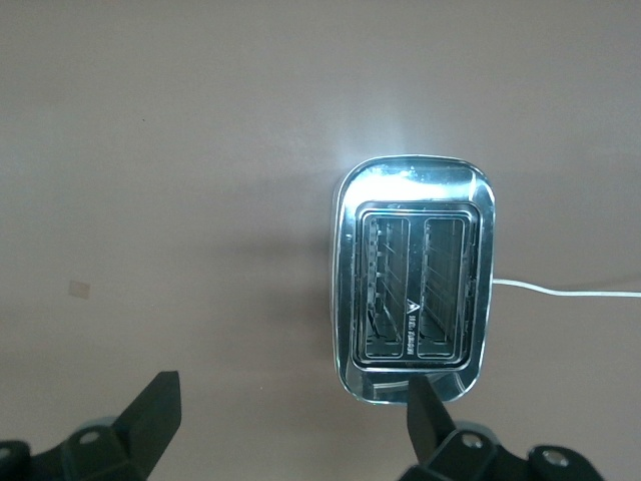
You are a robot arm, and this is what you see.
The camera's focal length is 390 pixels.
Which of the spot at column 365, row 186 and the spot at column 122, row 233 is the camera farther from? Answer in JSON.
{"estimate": "spot at column 122, row 233"}
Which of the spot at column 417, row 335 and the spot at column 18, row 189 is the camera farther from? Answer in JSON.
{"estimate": "spot at column 18, row 189"}
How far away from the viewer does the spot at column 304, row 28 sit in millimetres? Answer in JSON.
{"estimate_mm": 518}
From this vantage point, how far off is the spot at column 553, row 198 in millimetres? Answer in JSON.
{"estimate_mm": 551}
